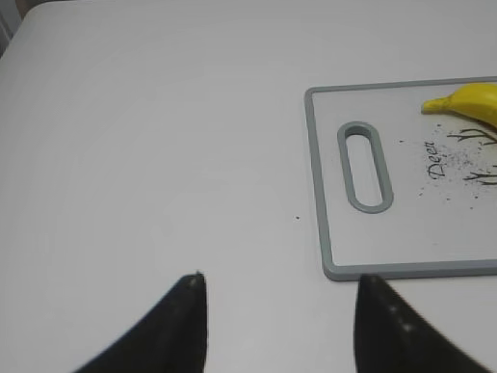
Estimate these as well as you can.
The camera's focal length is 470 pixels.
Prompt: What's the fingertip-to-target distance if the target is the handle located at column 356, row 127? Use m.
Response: ~0.369 metres

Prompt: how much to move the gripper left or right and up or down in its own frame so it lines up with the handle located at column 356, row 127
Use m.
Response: right: 0.079 metres; down: 0.038 metres

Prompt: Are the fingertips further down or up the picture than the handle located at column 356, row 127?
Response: down

